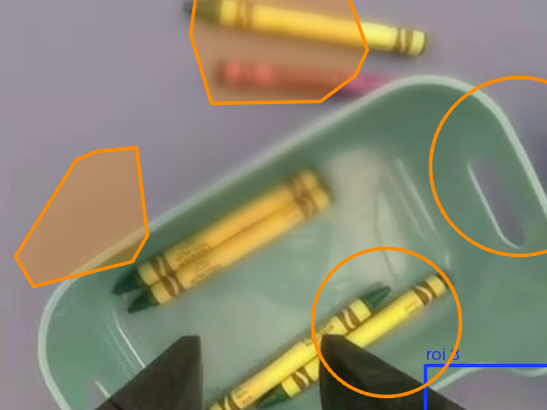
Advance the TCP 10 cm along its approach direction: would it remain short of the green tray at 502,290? No
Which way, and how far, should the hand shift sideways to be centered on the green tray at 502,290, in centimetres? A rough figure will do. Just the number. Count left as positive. -9
